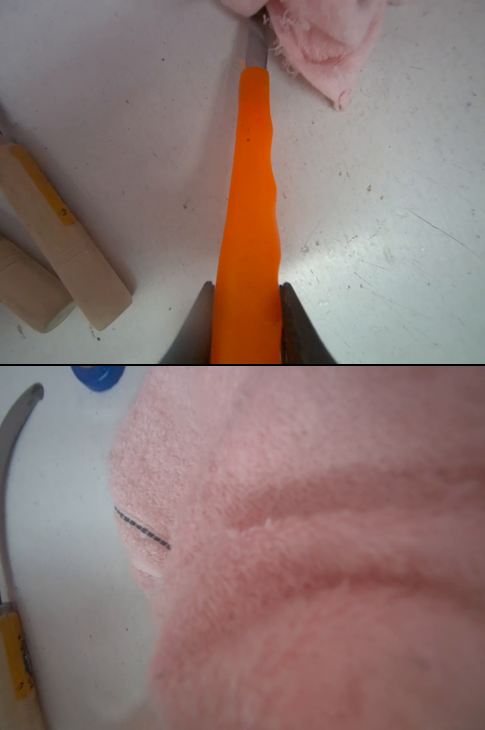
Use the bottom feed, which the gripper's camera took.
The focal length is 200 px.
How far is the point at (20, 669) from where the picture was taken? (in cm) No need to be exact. Approximately 16 centimeters.
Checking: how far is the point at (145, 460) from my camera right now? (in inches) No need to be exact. Approximately 4 inches.
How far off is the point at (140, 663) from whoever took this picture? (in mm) Approximately 137 millimeters.
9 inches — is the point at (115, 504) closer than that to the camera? Yep.
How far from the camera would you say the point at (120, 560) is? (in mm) Approximately 131 millimeters.
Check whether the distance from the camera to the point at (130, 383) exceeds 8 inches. Nope.
